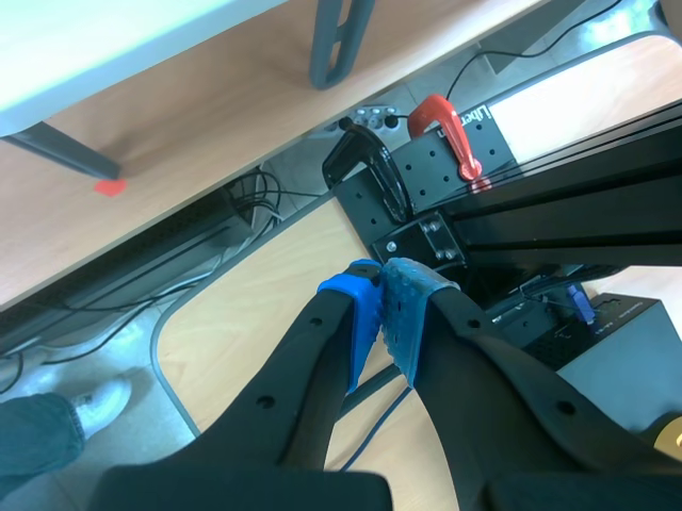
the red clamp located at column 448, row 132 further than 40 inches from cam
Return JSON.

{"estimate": false}

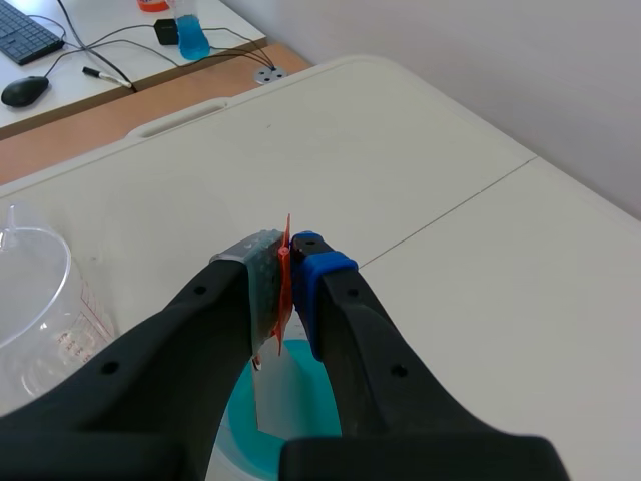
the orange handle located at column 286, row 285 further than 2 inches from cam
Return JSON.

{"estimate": true}

